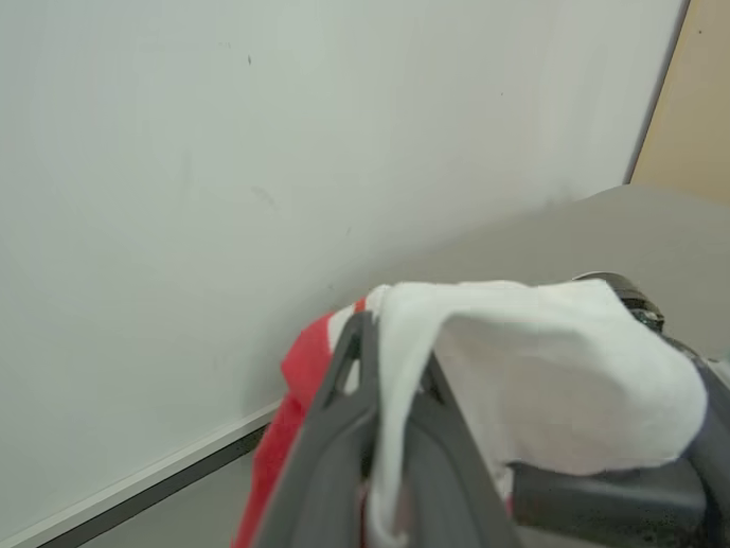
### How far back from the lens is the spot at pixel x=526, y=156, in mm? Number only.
1109

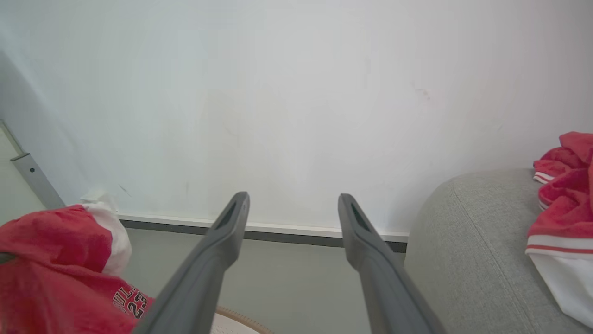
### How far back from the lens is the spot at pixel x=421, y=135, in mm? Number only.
468

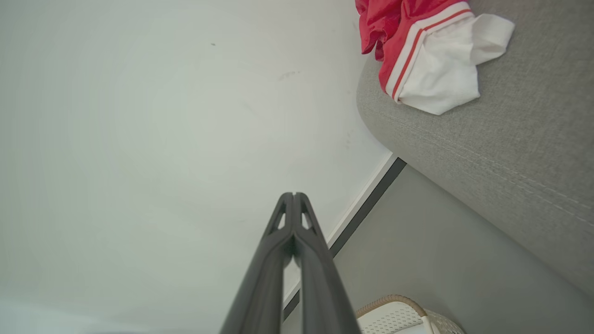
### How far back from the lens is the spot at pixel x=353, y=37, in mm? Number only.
498

